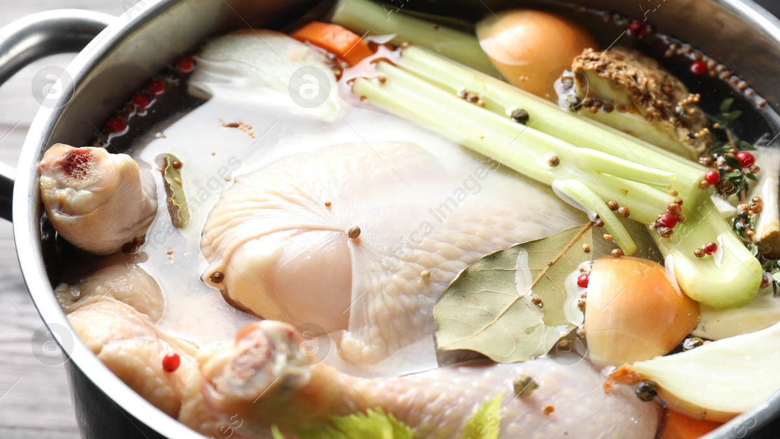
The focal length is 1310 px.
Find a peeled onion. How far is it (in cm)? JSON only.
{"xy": [731, 368], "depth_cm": 35.9}
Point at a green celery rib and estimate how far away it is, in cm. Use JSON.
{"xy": [575, 181], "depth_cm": 41.0}
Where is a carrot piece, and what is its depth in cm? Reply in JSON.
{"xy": [335, 41], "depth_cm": 44.3}
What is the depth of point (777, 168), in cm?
41.6
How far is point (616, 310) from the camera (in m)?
0.368
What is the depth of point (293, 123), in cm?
42.7
